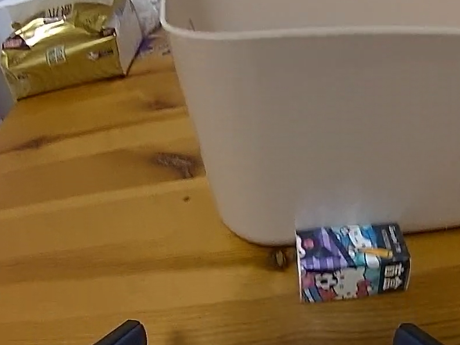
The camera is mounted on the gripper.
Bucketing x into two bins where bin 0 is the right half, which does the small colourful cartoon box @ (354, 262) fall in, column 0 or column 1?
A: column 1
B: column 0
B
If the robot kept only the right half of the image, would the part of the beige plastic bin @ (416, 101) still be visible?
A: no
B: yes
B
Which side of the small colourful cartoon box @ (354, 262) do I nudge, left or right, so it ends up farther from the middle of the image?
A: left
B: right
A
